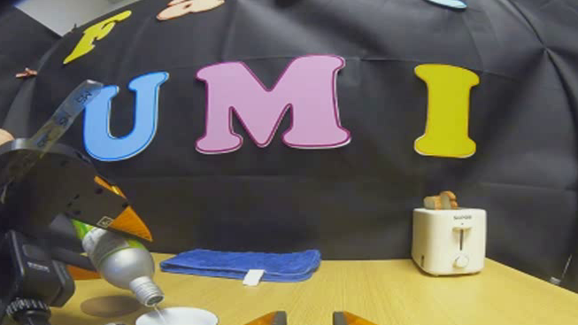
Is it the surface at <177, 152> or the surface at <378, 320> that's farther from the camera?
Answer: Probably the surface at <177, 152>.
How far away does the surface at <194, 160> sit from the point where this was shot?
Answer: Somewhere near 660mm.
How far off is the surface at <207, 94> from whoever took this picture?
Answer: Its depth is about 644mm.
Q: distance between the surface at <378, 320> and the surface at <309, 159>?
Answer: About 432mm.
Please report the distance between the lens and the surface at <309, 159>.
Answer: Its depth is about 628mm.
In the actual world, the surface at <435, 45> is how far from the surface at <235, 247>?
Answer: About 832mm apart.
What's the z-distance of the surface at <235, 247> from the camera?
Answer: Maybe 660mm.
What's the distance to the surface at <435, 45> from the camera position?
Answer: Its depth is about 565mm.
